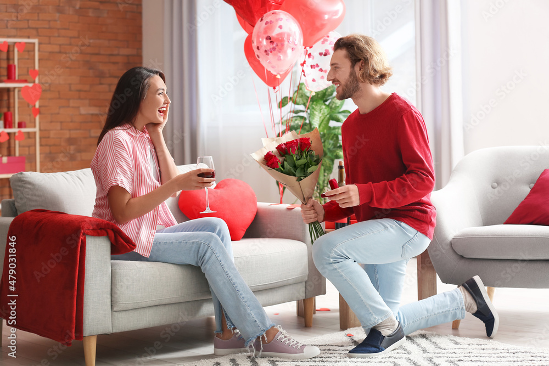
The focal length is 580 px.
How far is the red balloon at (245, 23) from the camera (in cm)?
396.3
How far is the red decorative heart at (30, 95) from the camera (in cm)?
539.1
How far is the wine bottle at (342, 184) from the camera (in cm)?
246.3
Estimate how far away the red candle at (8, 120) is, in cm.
528.1
